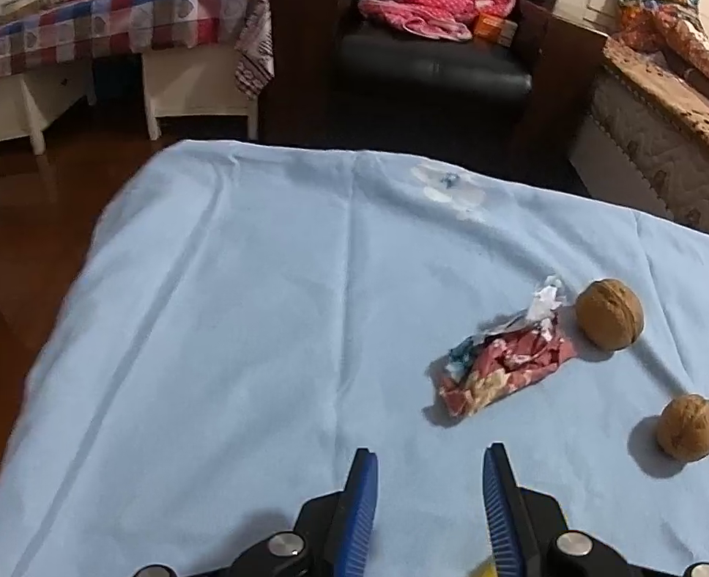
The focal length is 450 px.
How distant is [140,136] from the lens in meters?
1.40

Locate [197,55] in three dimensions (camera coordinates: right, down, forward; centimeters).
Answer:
(-49.4, -70.4, 117.3)

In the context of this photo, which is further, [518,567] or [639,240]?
[639,240]

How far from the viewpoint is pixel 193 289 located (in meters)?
0.22

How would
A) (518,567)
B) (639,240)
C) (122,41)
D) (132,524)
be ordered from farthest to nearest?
(122,41), (639,240), (132,524), (518,567)

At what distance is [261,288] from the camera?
0.23m

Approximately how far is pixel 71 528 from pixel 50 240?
1.16 meters

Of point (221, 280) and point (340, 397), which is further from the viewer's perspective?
point (221, 280)

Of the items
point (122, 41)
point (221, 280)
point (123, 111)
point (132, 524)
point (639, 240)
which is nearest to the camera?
point (132, 524)

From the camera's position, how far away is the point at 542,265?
0.25 m

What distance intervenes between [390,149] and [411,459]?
122.1 centimetres

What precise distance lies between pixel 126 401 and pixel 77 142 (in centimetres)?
166.0

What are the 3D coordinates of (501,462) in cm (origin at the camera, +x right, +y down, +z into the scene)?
(3.6, 4.3, 10.2)

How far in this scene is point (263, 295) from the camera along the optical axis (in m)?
0.22

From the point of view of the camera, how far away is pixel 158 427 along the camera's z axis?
166 millimetres

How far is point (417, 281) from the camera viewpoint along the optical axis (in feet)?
0.78

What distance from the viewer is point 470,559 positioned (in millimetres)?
137

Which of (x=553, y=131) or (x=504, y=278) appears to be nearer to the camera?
(x=504, y=278)

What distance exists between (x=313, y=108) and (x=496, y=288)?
1134mm

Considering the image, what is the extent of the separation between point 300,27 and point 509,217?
104.9 cm

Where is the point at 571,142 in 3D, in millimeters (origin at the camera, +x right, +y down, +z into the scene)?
(637, -464, 1209)

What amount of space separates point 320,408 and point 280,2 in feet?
3.87

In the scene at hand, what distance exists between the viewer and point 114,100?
1.65m
